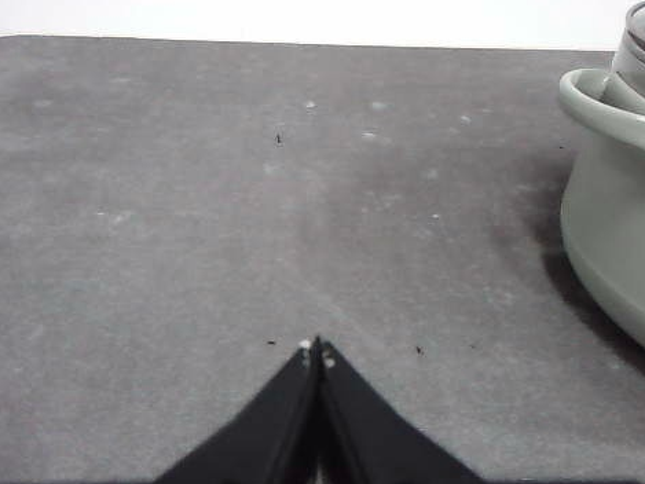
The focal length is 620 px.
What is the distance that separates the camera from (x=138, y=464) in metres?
0.250

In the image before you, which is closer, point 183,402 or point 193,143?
point 183,402

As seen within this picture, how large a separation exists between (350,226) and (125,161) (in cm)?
18.4

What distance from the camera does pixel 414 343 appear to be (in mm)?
315

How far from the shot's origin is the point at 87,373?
11.40 inches

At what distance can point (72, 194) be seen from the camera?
423 millimetres

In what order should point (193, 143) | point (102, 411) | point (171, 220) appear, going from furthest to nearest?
point (193, 143) > point (171, 220) > point (102, 411)

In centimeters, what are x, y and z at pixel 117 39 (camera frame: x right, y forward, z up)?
(-23.7, 72.2, 23.5)

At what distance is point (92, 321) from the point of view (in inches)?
12.54

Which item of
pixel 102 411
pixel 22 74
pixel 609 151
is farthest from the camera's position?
pixel 22 74

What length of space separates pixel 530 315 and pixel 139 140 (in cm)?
32.7

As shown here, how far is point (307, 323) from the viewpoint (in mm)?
323

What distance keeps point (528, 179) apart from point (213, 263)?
0.824ft

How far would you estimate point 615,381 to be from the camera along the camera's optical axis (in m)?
0.299

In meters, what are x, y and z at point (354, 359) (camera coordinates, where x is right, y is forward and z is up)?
(0.015, 0.304, -0.057)

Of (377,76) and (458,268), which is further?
(377,76)

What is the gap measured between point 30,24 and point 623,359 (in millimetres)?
697

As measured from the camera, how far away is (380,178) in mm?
464

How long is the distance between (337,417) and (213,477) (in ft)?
0.078

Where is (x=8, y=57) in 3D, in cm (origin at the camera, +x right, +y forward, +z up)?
(-33.2, 66.0, 19.6)

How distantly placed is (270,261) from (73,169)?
18.5cm

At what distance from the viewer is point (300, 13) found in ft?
2.358
